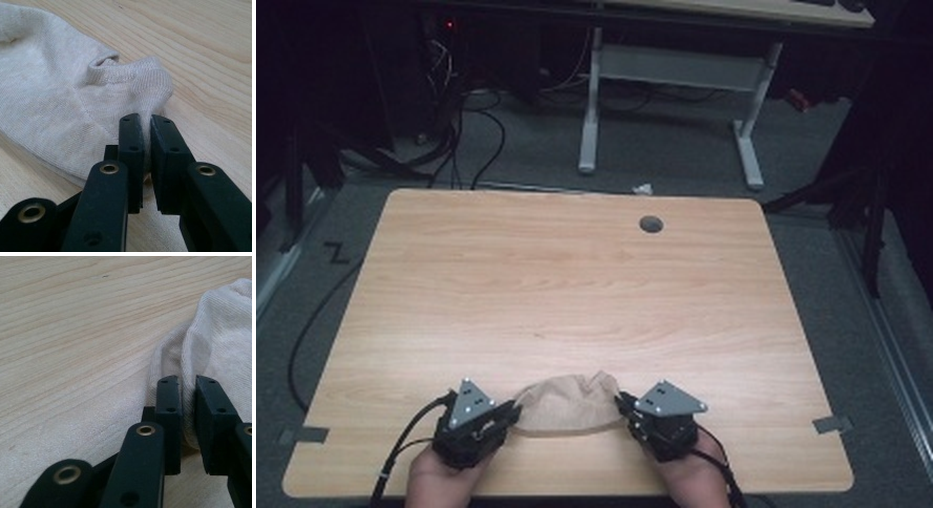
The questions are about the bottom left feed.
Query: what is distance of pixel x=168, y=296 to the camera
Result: Around 18.0 centimetres.
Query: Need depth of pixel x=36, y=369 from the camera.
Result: Pixel x=36, y=369 sits about 14.1 centimetres away.
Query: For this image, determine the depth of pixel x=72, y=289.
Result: I'd estimate 18.4 centimetres.
